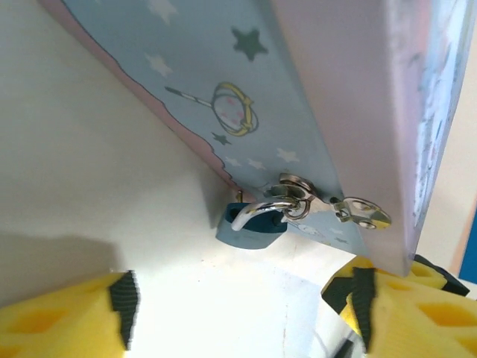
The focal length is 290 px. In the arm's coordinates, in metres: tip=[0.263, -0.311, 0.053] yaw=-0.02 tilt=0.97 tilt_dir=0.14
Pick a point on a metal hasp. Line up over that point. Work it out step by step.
Metal hasp: at (328, 207)
Where the gripper would land: (167, 252)
Offset right in the picture ≈ 0.026 m
Offset up in the picture ≈ 0.023 m
Picture right, in the arm's axes = (cos(yaw), sin(yaw)) = (cos(-0.02), sin(-0.02)) = (1.000, -0.020)
Picture up, in the arm's axes = (-sin(yaw), cos(yaw)) = (0.020, 1.000)
Move = offset right × picture right + offset up × picture up = 0.026 × (1.000, -0.020) + 0.023 × (0.020, 1.000) = (0.026, 0.022) m
Goal = tip + move = (0.263, -0.311) + (0.026, 0.022) = (0.289, -0.289) m
Length of the move = √(0.026² + 0.022²) = 0.034 m
Lined up already (within 0.02 m)? 0.034 ≥ 0.02, so no
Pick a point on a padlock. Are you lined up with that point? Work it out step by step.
Padlock: at (250, 230)
Where the gripper would land: (167, 252)
Offset right in the picture ≈ 0.019 m
Offset up in the picture ≈ 0.009 m
Picture right, in the arm's axes = (cos(yaw), sin(yaw)) = (cos(-0.02), sin(-0.02)) = (1.000, -0.020)
Picture up, in the arm's axes = (-sin(yaw), cos(yaw)) = (0.020, 1.000)
Move = offset right × picture right + offset up × picture up = 0.019 × (1.000, -0.020) + 0.009 × (0.020, 1.000) = (0.019, 0.009) m
Goal = tip + move = (0.263, -0.311) + (0.019, 0.009) = (0.282, -0.302) m
Length of the move = √(0.019² + 0.009²) = 0.021 m
Lined up (within 0.02 m)? 0.021 ≥ 0.02, so no
